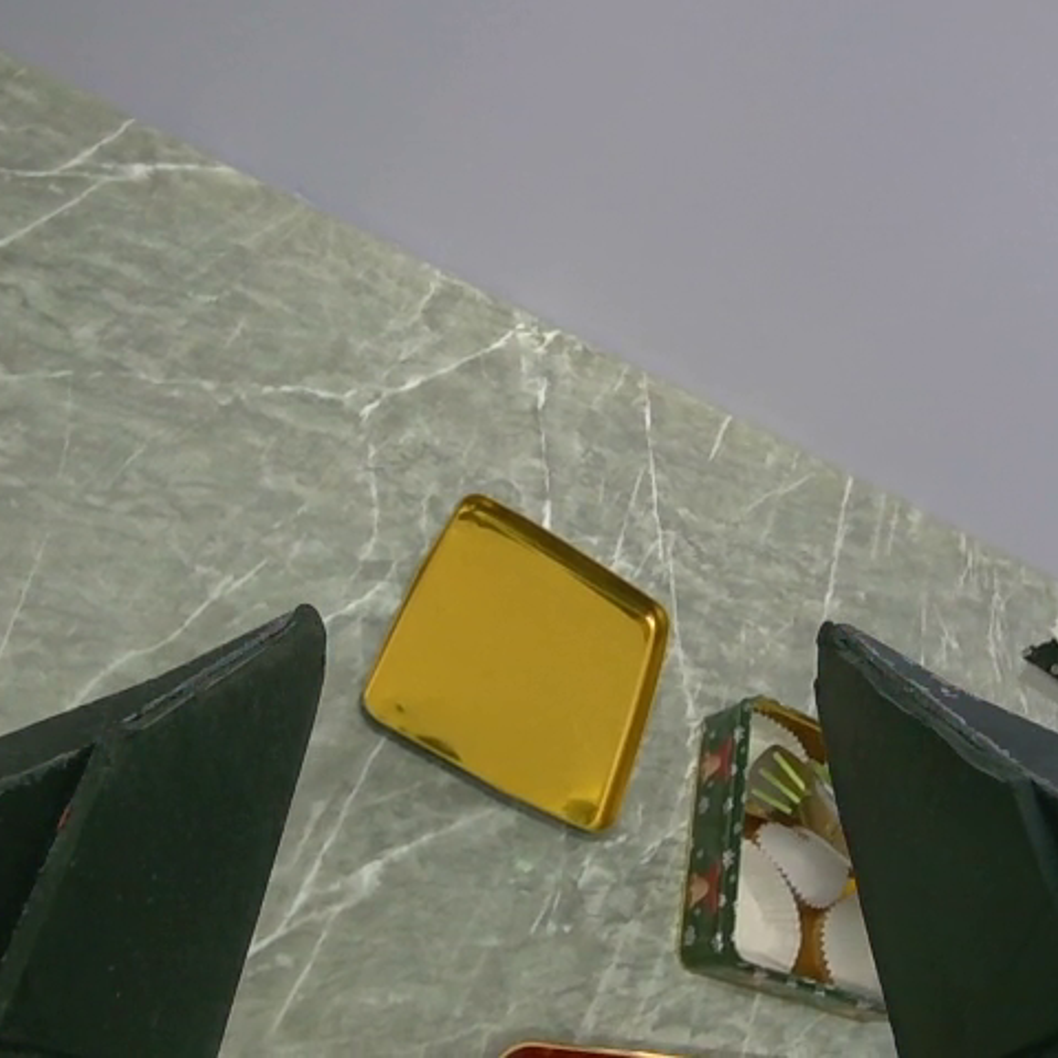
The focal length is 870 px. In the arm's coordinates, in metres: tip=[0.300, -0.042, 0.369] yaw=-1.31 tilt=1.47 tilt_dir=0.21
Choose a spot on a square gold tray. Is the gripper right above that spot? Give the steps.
Square gold tray: pixel (523, 651)
Spot straight below the gripper: (191, 915)
Error right in the picture ≈ 0.158 m
Error up in the picture ≈ 0.175 m
Picture right, in the arm's axes = (cos(yaw), sin(yaw)) = (cos(-1.31), sin(-1.31)) = (0.258, -0.966)
Picture up, in the arm's axes = (-sin(yaw), cos(yaw)) = (0.966, 0.258)
Move = error right × picture right + error up × picture up = 0.158 × (0.258, -0.966) + 0.175 × (0.966, 0.258) = (0.210, -0.107) m
Goal = tip + move = (0.300, -0.042) + (0.210, -0.107) = (0.510, -0.149) m
Length of the move = √(0.210² + (-0.107)²) = 0.236 m
Lined up (within 0.02 m)? 0.236 ≥ 0.02, so no
